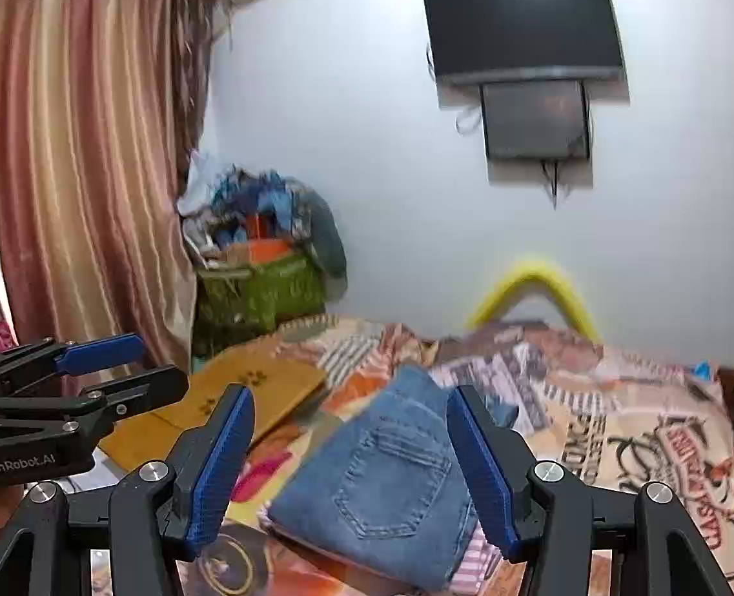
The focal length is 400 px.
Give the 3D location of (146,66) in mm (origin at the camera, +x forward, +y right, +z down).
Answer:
(1567, -1116, -1197)

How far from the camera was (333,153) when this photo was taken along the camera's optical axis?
5.849 ft

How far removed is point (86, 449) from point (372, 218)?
68.74 inches

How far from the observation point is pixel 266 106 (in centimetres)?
187.3

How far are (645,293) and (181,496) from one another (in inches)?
66.98

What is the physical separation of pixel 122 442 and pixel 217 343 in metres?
1.247

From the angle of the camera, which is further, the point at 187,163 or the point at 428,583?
the point at 187,163

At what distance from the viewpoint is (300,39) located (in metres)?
1.661

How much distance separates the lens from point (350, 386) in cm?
106.4

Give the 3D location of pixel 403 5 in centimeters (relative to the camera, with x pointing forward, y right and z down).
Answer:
(138.0, 17.7, -126.1)

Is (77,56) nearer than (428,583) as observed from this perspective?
No

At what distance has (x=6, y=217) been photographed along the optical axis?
1066 millimetres

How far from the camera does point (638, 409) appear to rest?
1.919ft

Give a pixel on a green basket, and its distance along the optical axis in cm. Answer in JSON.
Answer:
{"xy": [257, 289], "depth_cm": 166.4}

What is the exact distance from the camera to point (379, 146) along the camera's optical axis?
1669 mm

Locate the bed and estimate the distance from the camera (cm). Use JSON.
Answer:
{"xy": [651, 450], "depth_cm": 47.7}

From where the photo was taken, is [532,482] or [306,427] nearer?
[532,482]

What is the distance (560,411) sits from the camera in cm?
64.8

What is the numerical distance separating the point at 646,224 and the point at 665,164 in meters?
0.246
